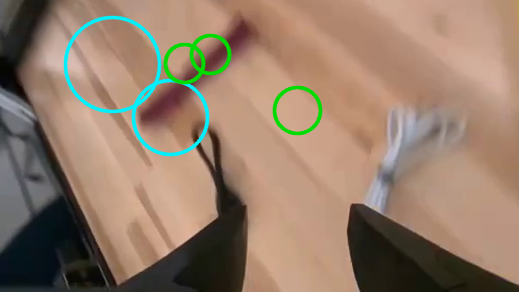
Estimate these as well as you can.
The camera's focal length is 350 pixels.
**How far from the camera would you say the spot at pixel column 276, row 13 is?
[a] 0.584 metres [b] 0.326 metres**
[b] 0.326 metres

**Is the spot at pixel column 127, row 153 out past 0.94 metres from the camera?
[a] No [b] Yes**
[a] No

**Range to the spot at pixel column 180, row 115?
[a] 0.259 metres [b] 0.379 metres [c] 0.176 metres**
[b] 0.379 metres

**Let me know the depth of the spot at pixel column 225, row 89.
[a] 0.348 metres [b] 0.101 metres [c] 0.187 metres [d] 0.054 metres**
[a] 0.348 metres

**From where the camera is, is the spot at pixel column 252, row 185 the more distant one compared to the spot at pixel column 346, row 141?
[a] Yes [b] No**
[a] Yes

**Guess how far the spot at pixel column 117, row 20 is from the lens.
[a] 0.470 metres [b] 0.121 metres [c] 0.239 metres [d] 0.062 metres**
[a] 0.470 metres

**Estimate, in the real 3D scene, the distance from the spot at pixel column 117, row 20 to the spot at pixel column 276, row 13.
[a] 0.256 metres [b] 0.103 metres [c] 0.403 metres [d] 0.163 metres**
[a] 0.256 metres

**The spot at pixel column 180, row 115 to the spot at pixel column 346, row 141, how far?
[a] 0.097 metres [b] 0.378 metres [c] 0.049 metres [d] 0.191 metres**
[d] 0.191 metres

